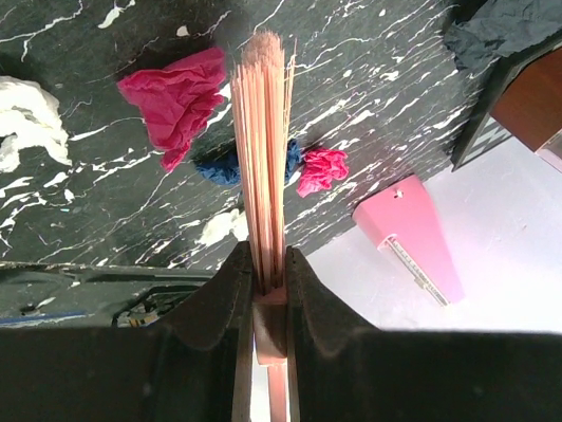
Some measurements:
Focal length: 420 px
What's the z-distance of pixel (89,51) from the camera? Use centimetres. 16.4 cm
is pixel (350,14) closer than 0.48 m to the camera yes
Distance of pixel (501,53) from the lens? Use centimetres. 28.1 cm
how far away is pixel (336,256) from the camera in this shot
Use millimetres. 793 mm
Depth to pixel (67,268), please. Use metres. 0.337 m
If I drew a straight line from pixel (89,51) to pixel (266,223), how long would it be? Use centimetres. 11.0 cm
